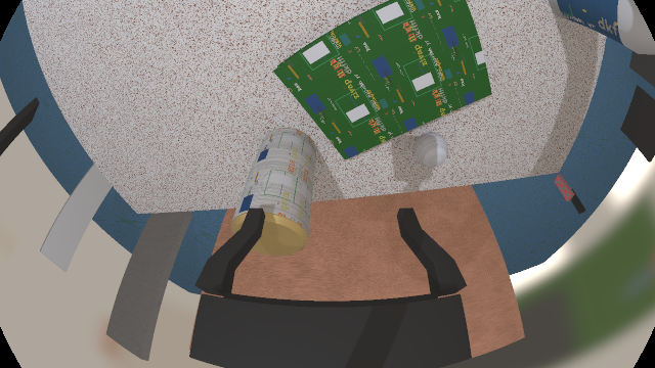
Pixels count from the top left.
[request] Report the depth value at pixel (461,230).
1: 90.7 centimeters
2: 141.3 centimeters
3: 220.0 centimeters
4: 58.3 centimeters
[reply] 4
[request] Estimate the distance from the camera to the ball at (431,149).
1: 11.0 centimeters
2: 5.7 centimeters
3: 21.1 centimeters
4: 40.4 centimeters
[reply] 3
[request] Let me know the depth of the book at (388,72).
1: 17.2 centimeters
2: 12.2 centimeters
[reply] 1
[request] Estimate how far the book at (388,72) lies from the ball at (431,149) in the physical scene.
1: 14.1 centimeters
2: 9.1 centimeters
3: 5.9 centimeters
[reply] 2
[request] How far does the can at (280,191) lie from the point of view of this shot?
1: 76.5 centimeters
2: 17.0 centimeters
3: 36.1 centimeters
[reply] 2
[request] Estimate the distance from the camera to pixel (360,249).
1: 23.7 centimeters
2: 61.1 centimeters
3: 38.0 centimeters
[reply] 2
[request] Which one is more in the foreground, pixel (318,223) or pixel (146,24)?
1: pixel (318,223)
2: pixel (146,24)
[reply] 2
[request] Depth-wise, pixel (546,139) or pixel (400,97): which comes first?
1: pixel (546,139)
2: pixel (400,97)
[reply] 2
